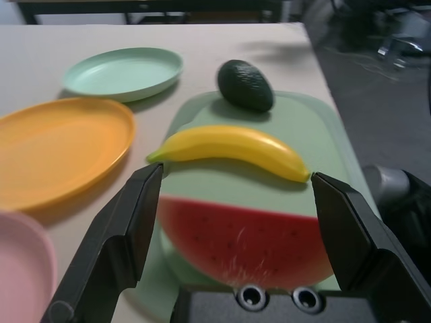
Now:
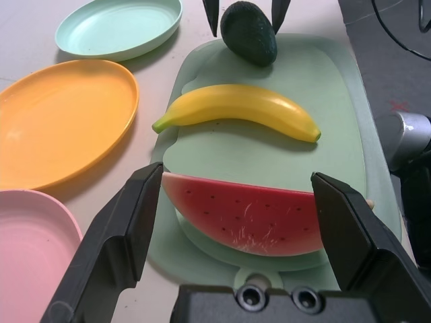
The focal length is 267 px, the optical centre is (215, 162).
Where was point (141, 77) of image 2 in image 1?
[138, 117]
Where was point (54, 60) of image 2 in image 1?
[57, 97]
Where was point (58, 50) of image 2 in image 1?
[63, 89]
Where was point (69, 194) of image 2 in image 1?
[48, 221]
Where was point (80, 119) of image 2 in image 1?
[73, 150]
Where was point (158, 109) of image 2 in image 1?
[153, 146]
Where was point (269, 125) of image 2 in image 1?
[261, 164]
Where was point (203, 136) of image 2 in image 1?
[195, 172]
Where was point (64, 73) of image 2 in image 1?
[64, 107]
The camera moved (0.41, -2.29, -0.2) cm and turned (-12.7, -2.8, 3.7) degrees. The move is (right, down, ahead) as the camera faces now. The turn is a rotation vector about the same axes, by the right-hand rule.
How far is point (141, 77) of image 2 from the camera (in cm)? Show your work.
Same point in image 1: (138, 117)
Lens distortion: small
Without the rotation = (138, 117) rotated by (12.7, 2.8, -3.7) degrees = (143, 59)
Shift in y = 59 - 77 = -18 px
Pixels from centre = 59 - 162 = -103 px
Depth = (focal length · move down - pixels from centre · move ahead) / shift = (267 · (-2.29) - (-103) · (-0.2)) / (-18) = (-611.43 - 20.6) / (-18) = -632.03 / (-18) = 35.1 cm
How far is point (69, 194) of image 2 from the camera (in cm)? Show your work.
Same point in image 1: (48, 221)
Lens distortion: small
Without the rotation = (48, 221) rotated by (12.7, 2.8, -3.7) degrees = (72, 170)
Shift in y = 170 - 194 = -24 px
Pixels from centre = 170 - 162 = 8 px
Depth = (focal length · move down - pixels from centre · move ahead) / shift = (267 · (-2.29) - 8 · (-0.2)) / (-24) = (-611.43 - (-1.6)) / (-24) = -609.83 / (-24) = 25.4 cm
